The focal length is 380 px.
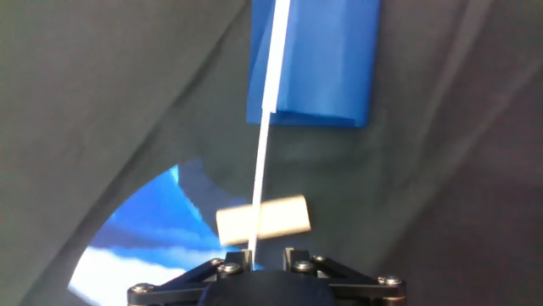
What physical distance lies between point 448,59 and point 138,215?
32.6 centimetres

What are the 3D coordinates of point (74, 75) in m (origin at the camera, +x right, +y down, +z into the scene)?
(-0.183, -0.068, 0.353)

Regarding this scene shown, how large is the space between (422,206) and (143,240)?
26.2 centimetres

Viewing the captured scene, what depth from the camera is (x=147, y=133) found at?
355 mm

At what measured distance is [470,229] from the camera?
0.365 meters

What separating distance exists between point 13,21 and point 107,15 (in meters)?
0.086

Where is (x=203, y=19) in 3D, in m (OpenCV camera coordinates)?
(-0.066, -0.121, 0.359)

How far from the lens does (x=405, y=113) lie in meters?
0.365

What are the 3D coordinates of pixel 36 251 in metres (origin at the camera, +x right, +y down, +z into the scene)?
(-0.216, 0.092, 0.349)

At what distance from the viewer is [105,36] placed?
0.355m

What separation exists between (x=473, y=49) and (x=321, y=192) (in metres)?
0.200

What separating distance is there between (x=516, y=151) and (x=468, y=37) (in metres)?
0.118

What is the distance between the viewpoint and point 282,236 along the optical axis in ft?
1.175

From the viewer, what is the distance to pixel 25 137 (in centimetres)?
35.0

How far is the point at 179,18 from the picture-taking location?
358mm

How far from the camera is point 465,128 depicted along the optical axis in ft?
1.203

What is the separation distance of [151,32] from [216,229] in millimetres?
191

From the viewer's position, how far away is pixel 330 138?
14.24 inches
